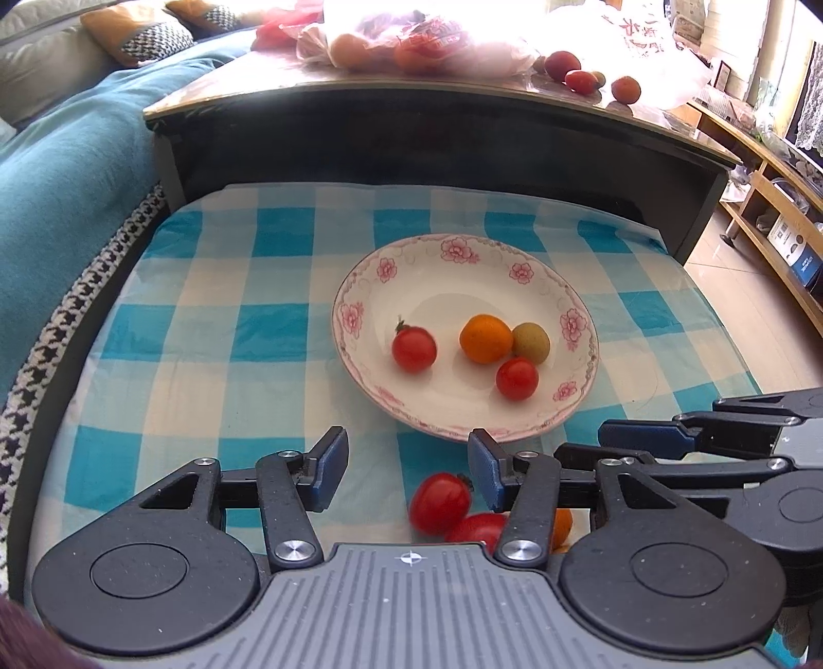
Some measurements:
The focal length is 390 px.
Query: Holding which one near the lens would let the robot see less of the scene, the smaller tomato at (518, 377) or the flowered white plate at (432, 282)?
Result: The flowered white plate.
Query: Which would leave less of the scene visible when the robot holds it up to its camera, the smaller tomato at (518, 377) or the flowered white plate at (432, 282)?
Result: The flowered white plate.
